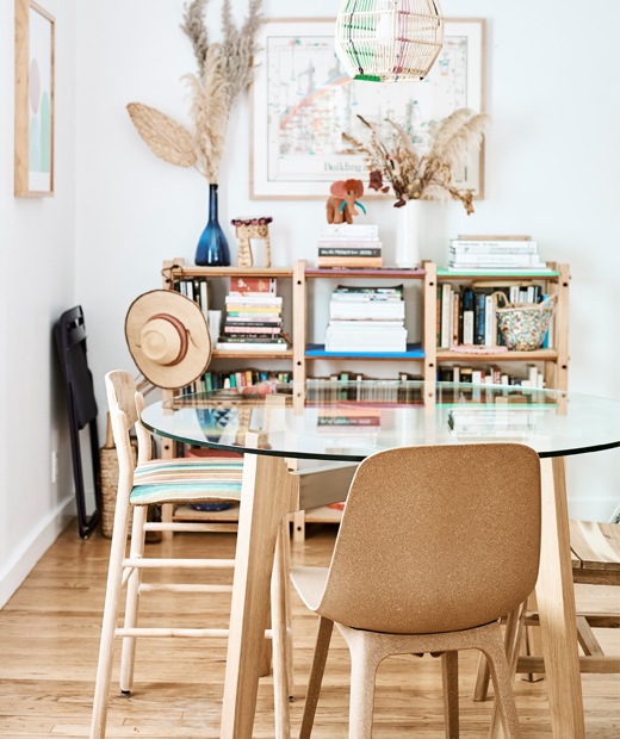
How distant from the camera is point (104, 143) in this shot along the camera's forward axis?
4621 millimetres

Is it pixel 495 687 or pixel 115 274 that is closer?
pixel 495 687

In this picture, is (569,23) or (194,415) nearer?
(194,415)

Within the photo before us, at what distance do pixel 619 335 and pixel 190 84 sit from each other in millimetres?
2011

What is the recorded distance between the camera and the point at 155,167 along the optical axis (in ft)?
15.2

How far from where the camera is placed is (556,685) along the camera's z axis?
7.80ft

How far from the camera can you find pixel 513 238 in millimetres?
4469

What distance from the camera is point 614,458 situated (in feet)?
15.5

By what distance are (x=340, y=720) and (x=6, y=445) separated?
4.96ft

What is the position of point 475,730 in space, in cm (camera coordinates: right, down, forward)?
(40, 86, 272)

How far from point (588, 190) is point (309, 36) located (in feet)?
4.21

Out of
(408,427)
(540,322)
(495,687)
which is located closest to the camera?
(495,687)

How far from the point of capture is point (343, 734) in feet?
8.81

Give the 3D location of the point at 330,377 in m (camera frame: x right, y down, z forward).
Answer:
(0.09, 0.03, 4.64)

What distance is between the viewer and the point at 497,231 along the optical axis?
15.1 ft

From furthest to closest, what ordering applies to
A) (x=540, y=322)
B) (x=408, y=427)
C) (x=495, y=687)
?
(x=540, y=322) > (x=408, y=427) > (x=495, y=687)

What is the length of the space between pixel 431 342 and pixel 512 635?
1.99 meters

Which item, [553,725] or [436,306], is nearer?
[553,725]

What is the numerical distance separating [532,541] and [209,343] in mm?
2357

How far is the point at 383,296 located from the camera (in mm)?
4359

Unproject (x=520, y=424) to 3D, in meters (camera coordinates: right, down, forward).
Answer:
(0.49, 0.13, 2.63)

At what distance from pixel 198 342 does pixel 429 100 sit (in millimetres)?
1369

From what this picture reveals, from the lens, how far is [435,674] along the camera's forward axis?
3.07 meters
